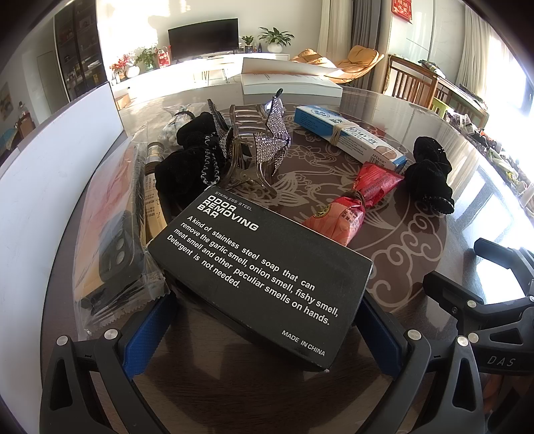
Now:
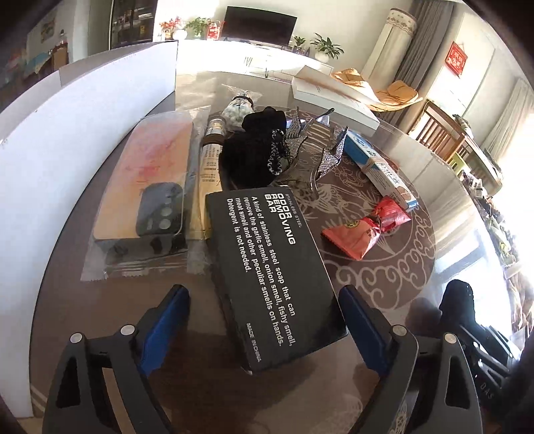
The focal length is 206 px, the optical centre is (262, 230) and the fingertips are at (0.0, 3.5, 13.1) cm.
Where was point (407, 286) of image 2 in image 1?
[419, 263]
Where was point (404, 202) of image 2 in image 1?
[389, 162]
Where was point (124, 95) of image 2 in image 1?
[71, 152]
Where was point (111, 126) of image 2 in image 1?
[66, 185]
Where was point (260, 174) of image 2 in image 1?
[199, 188]
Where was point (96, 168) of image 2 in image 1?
[64, 230]
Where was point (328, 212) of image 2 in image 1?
[297, 205]
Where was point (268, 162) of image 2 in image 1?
[202, 173]
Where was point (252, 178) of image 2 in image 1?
[191, 194]
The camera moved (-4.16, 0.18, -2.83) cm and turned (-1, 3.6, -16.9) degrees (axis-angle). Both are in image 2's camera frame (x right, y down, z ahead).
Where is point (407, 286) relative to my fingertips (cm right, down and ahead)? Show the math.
Match in image 1: (419, 263)
Lens distortion: too large to triangulate
Depth by eye ≈ 17.3 cm
Right of the camera ≈ 15.2 cm
Down from the camera ≈ 5.9 cm
Offset = (right, down, depth) - fingertips = (15.2, 5.9, 17.3) - (0.0, 3.5, 13.1) = (15.2, 2.4, 4.2) cm
Would closing now pinch that exact spot? no
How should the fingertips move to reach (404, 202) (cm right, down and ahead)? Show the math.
Match in image 1: (389, 162)
Lens distortion: too large to triangulate
Depth by eye ≈ 20.3 cm
Right of the camera ≈ 17.0 cm
Down from the camera ≈ -3.4 cm
Offset = (right, down, depth) - fingertips = (17.0, -3.4, 20.3) - (0.0, 3.5, 13.1) = (17.0, -6.9, 7.2) cm
Would closing now pinch that exact spot? no
